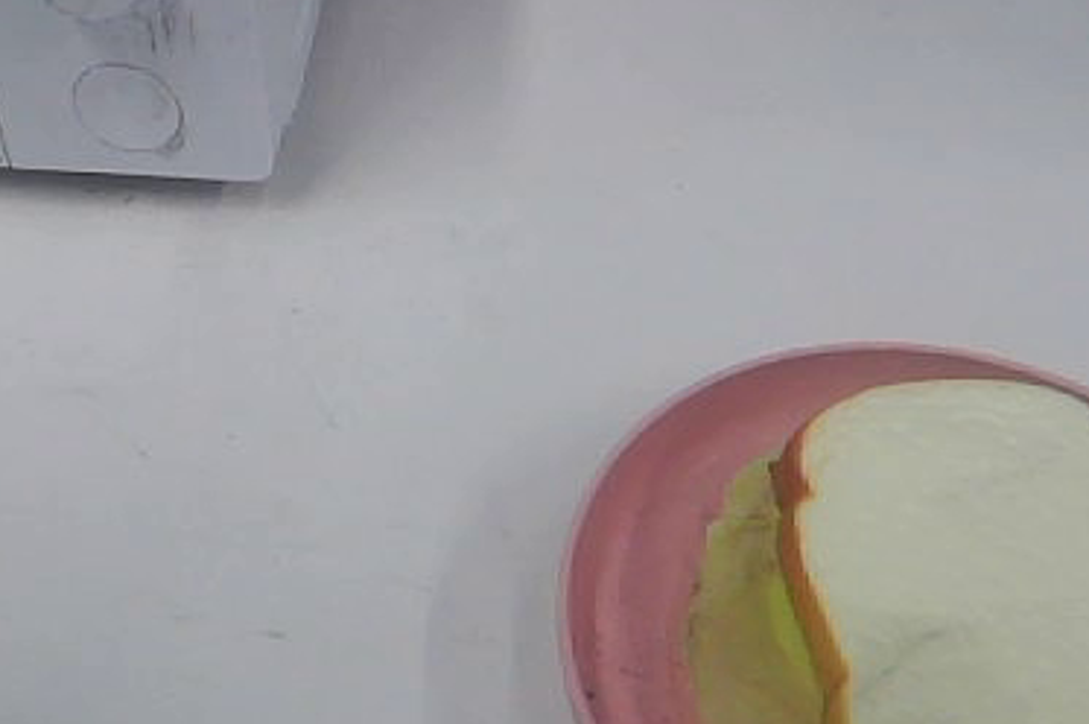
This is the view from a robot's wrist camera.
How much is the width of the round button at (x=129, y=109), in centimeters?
3.6 cm
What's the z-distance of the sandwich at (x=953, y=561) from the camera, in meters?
0.377 m
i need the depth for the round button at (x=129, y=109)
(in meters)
0.494 m
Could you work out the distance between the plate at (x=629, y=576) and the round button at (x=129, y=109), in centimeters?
23.5 cm
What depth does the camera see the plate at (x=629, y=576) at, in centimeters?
41.9 cm
